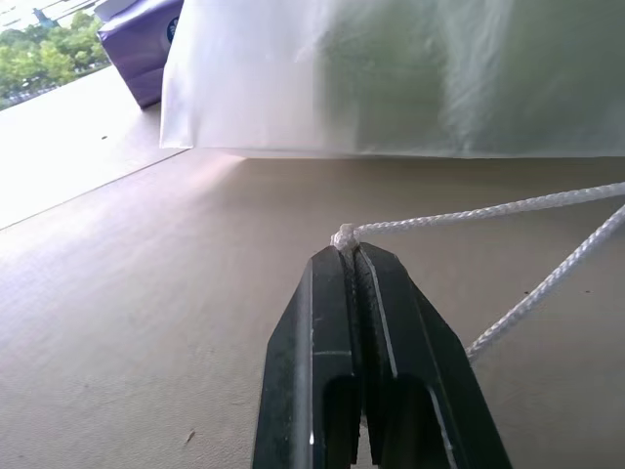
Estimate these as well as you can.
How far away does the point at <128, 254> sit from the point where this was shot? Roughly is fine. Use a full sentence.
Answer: The z-distance from the camera to the point at <128, 254> is 18 centimeters.
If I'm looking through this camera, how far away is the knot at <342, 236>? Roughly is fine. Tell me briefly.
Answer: The scene depth at the knot at <342, 236> is 10 centimeters.
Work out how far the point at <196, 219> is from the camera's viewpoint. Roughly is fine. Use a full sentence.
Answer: Along the camera's viewing axis, the point at <196, 219> is 19 centimeters out.
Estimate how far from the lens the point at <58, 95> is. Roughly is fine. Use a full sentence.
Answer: By my estimate, the point at <58, 95> is 49 centimeters from the camera.
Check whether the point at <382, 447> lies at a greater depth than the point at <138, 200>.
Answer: No.
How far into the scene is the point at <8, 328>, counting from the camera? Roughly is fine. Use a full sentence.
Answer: The estimated depth of the point at <8, 328> from the camera is 17 centimeters.
